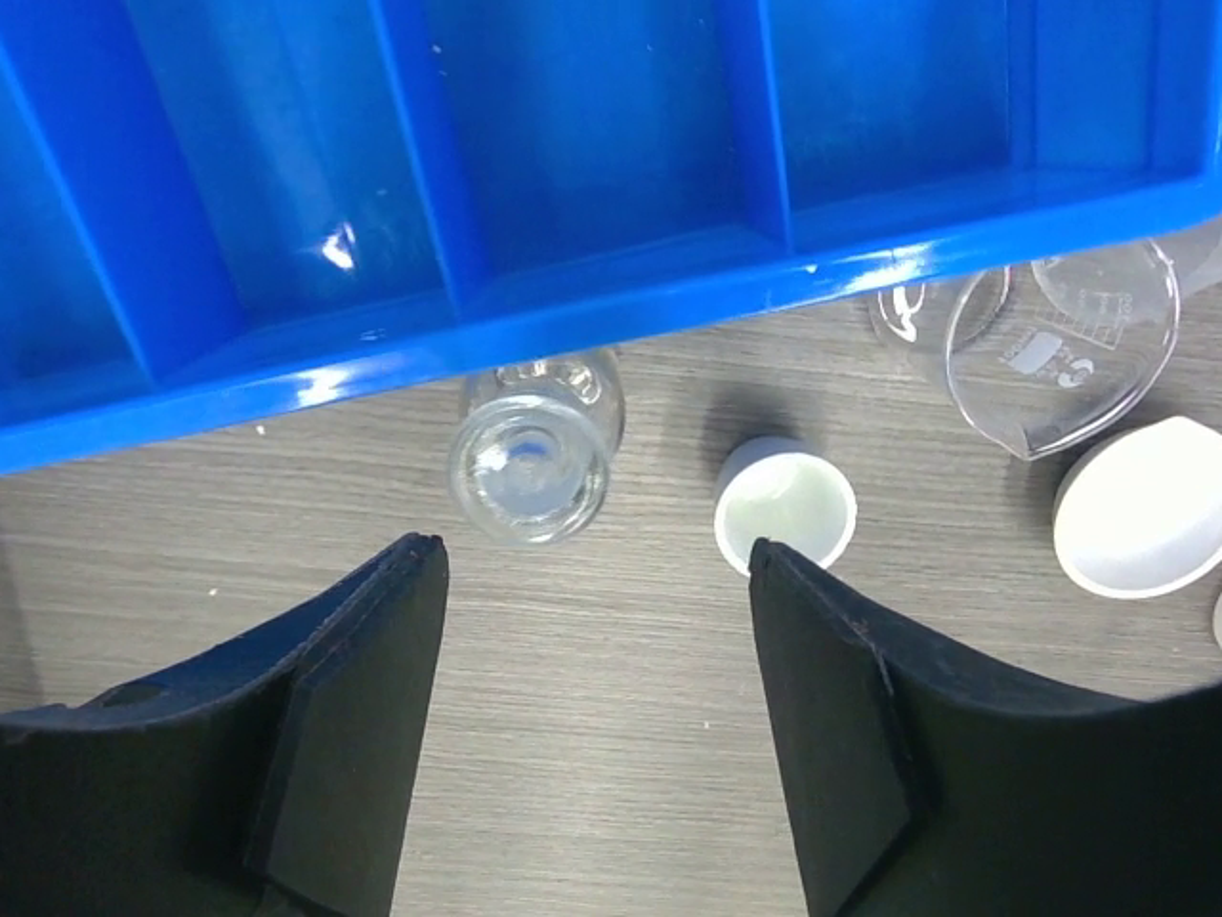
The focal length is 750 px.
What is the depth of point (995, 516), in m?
0.28
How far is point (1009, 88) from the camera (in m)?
0.22
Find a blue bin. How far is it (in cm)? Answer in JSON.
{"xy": [281, 205], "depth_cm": 23.0}
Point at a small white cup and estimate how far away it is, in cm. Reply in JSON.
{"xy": [783, 495], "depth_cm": 24.5}
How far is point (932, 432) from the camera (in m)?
0.26
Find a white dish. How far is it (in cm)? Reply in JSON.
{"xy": [1138, 505], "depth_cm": 26.4}
